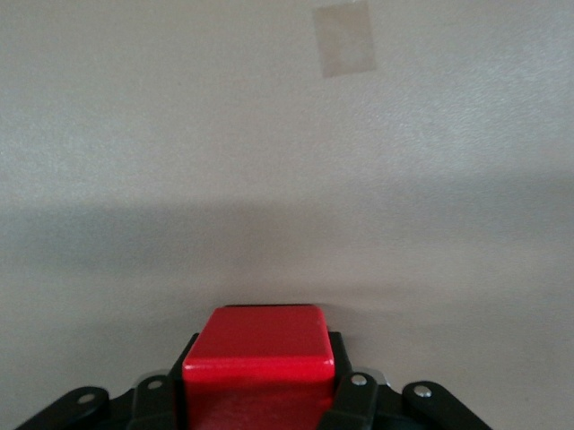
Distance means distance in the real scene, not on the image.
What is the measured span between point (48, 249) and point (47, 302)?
2.5cm

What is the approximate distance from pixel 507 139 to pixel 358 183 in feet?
0.220

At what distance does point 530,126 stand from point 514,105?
0.039 ft

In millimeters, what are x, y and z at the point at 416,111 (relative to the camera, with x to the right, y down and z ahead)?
(54, -46, 148)

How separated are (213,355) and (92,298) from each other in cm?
7.8

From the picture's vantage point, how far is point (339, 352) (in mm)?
138

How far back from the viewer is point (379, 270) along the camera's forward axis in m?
0.155

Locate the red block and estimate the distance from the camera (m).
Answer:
(261, 359), 0.112 m

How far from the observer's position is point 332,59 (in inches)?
5.73

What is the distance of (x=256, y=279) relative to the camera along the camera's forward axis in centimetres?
15.6

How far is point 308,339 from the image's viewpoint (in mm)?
124

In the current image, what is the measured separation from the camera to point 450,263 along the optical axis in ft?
0.508

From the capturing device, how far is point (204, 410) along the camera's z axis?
0.368ft

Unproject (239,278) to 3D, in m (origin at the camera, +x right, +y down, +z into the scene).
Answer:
(-0.023, 0.027, 0.156)

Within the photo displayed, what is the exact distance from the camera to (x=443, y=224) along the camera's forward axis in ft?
0.502
